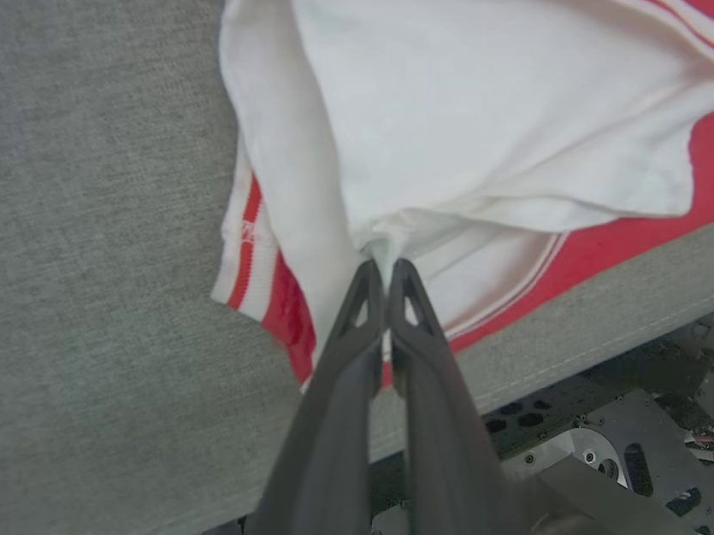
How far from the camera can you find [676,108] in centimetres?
13.2

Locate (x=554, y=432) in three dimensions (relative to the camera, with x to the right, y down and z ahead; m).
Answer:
(0.185, 0.155, 0.390)

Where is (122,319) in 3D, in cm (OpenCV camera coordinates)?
(-6.7, 1.5, 12.2)

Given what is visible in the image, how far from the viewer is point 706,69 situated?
0.133 metres

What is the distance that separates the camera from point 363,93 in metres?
0.115

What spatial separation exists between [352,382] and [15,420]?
0.110 m

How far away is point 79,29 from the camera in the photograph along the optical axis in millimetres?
110

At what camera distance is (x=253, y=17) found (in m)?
0.110

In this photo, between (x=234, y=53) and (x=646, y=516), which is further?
(x=646, y=516)

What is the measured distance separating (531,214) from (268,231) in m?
0.081

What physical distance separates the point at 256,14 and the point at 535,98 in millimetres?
87

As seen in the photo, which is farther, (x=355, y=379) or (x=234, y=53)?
(x=234, y=53)

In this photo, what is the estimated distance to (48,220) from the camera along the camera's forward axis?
0.114 meters

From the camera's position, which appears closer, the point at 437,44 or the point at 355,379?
the point at 355,379

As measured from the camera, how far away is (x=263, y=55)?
0.113 metres

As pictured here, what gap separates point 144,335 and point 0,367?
39 millimetres

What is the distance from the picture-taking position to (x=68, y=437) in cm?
12.4

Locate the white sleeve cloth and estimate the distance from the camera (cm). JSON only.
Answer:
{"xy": [474, 112], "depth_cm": 12.4}
